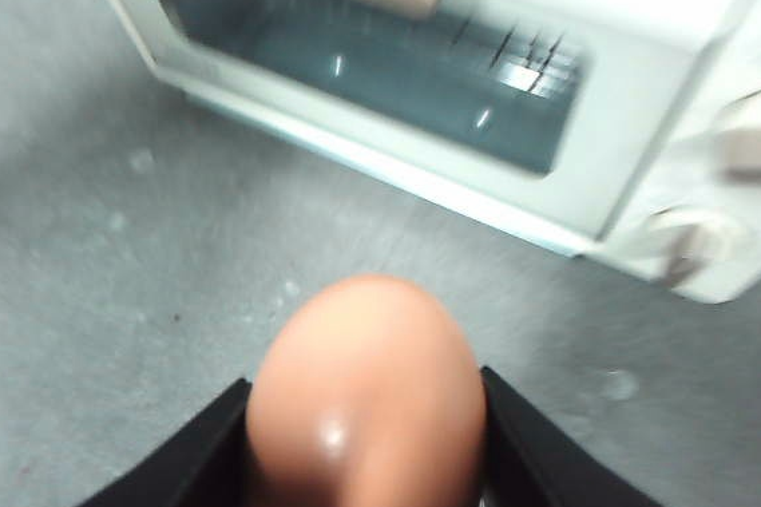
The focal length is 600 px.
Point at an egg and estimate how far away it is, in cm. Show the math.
Location: (367, 410)
Edges: (246, 422), (484, 422)
Size in pixels = 484 - 246 = 238 px
Actual size: about 3.8 cm
Depth = focal length * actual size / size in pixels = 600 * 3.8 / 238 = 9.6 cm
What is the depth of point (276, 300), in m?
0.353
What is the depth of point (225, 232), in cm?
37.5
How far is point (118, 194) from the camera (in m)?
0.393
